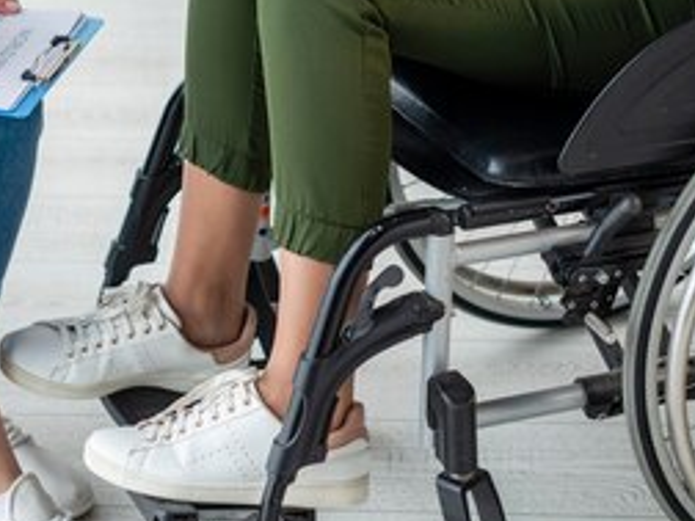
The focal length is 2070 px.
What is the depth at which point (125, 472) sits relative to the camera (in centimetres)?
175

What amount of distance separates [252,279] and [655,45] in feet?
1.75

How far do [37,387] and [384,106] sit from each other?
0.49 m

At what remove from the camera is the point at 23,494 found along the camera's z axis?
5.83 ft

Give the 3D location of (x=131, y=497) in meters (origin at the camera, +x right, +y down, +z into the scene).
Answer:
(-0.19, 0.21, 1.82)

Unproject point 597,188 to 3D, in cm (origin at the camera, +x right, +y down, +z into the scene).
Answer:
(20, -6, 165)

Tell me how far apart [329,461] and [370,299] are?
190 millimetres

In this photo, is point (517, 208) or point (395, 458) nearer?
point (517, 208)

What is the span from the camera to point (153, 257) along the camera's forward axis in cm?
195

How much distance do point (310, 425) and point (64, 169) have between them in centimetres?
102

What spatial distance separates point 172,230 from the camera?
7.90ft

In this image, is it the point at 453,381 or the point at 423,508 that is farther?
the point at 423,508

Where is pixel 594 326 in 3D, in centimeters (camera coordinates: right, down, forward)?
(22, 6, 185)

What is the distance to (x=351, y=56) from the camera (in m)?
1.59

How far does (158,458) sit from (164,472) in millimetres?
13

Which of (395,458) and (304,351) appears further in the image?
(395,458)

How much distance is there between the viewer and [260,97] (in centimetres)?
178

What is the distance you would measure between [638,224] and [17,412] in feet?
2.29

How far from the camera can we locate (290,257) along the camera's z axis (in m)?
1.66

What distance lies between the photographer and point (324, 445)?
1.70 metres

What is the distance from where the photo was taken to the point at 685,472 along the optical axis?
165 cm
